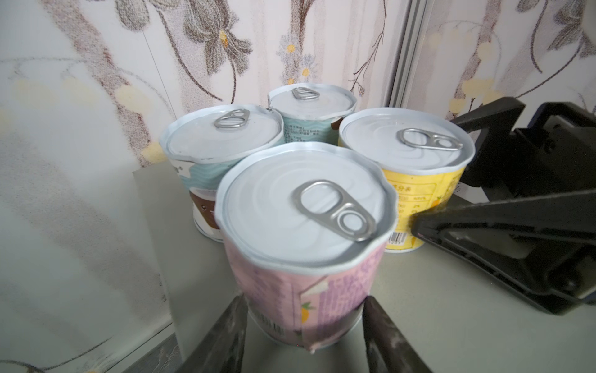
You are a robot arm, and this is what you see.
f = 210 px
Figure out whether the spot at [215, 240] or the spot at [266, 181] is nearer the camera. Answer: the spot at [266, 181]
Not the pixel distance, the real one: how far is the spot at [143, 21] from the spot at [266, 181]? Give it in millimeters. Answer: 284 mm
Depth to the spot at [143, 21], please. Give it in millimeters. Answer: 240 mm
is the spot at [321, 215] behind the spot at [97, 354] depth-wise Answer: no
how far away is the spot at [345, 319] from the camera in this shot
Give it in millimeters. Answer: 84 mm
Give me the depth of the spot at [521, 357]. Give it in millimeters. Answer: 94 mm
dist the spot at [215, 240] to the spot at [321, 215]? Give it in millimeters. Answer: 98 mm
